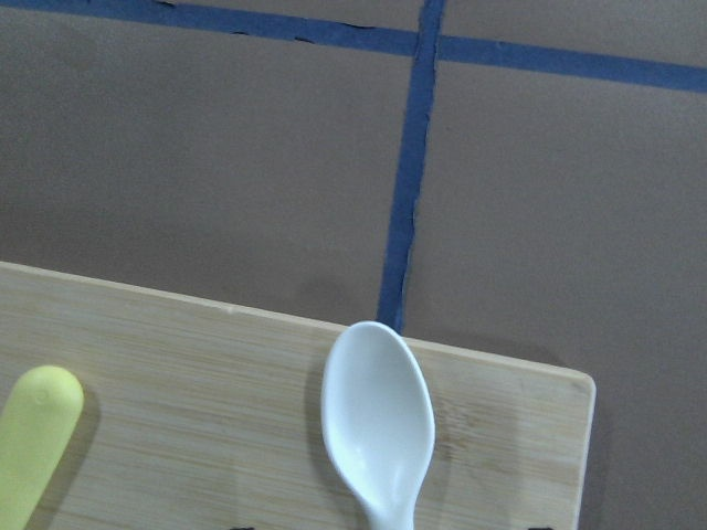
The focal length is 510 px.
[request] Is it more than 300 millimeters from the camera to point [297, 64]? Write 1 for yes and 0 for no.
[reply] 0
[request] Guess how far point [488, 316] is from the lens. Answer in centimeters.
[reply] About 18.0 centimeters.
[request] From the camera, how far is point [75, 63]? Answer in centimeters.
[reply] 19.6 centimeters or so.
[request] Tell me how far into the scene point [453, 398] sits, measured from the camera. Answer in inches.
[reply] Depth: 6.4 inches.
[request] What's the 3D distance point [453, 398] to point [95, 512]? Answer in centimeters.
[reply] Straight line: 11.8 centimeters.
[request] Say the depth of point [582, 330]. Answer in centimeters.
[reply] 17.8 centimeters, roughly.
